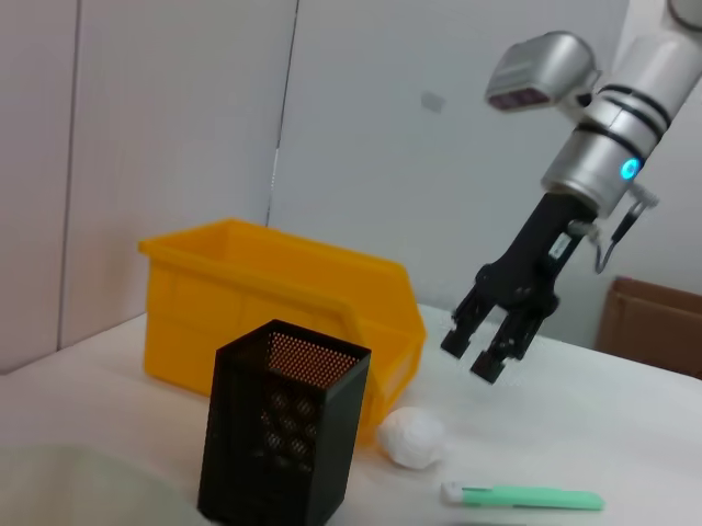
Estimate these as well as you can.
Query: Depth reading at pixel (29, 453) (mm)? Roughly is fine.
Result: 358 millimeters.
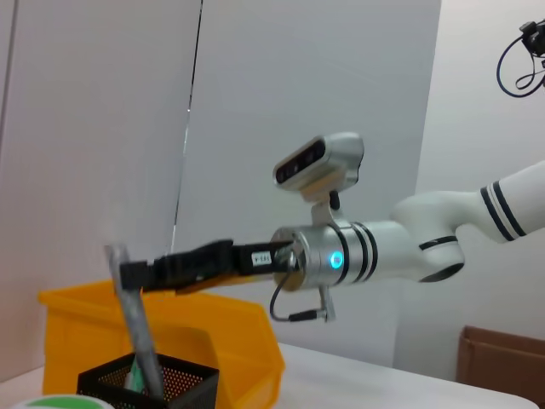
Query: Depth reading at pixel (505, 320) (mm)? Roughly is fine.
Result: 2546 millimeters.
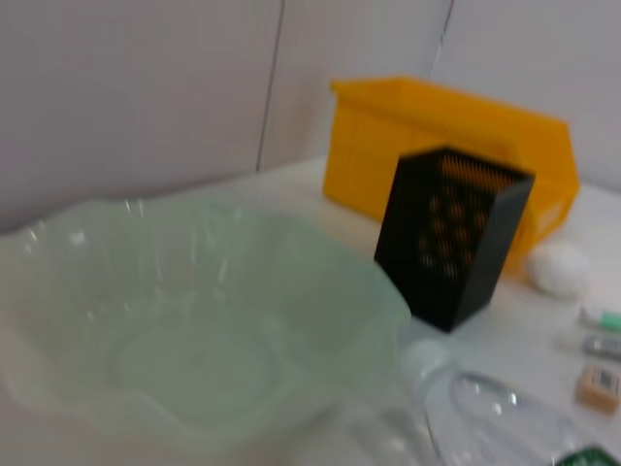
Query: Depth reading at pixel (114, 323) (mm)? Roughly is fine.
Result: 353 millimeters.
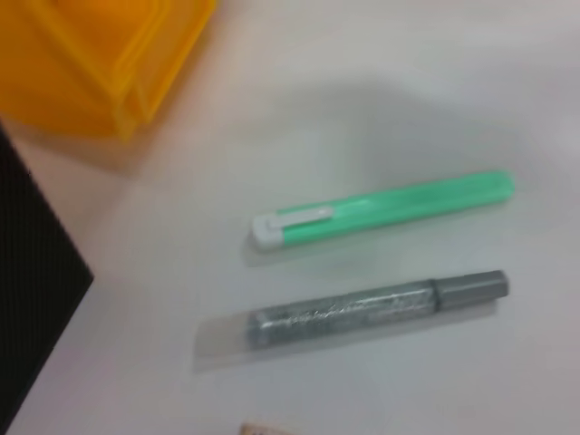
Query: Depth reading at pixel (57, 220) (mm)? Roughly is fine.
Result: 191 millimeters.
